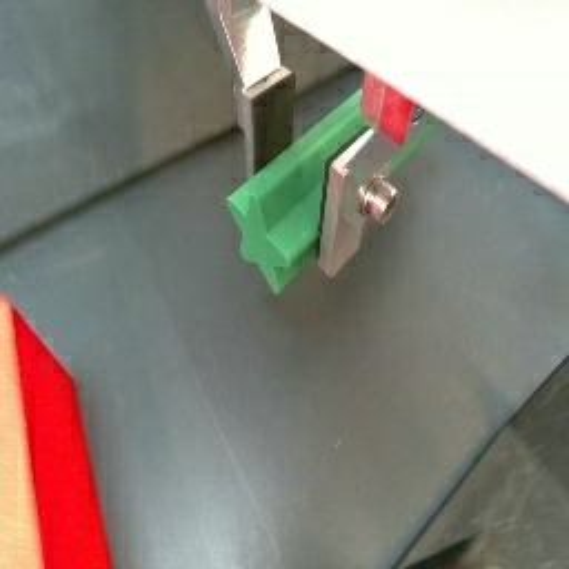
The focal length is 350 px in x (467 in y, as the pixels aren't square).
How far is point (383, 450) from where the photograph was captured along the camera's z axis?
14.9cm

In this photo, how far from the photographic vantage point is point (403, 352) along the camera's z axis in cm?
17.0

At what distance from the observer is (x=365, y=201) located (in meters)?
0.110

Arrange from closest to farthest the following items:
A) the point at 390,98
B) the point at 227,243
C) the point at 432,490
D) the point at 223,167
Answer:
the point at 390,98, the point at 432,490, the point at 227,243, the point at 223,167

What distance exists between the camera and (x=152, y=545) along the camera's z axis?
13.3 centimetres

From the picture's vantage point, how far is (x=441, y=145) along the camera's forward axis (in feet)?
0.800

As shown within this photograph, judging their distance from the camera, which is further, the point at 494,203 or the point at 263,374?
the point at 494,203

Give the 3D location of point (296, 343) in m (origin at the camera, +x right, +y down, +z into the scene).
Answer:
(0.009, 0.021, 0.172)

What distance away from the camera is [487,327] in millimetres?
176

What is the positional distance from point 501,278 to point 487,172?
70mm

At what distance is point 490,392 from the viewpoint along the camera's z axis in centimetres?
16.0

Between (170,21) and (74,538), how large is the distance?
0.216 m

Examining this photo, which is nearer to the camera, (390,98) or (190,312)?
(390,98)

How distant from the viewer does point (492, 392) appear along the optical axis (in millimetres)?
160

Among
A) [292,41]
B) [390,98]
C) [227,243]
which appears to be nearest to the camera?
[390,98]

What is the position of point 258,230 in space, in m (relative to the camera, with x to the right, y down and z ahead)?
(-0.007, -0.017, 0.136)

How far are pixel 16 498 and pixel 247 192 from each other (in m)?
0.100

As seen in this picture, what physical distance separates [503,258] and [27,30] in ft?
0.926

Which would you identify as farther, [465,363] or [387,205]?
[465,363]

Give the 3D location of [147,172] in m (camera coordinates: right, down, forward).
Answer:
(-0.084, -0.056, 0.224)

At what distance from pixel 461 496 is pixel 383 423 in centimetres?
3.5

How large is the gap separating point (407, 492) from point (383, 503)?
0.43 inches

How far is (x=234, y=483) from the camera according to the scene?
5.63 inches
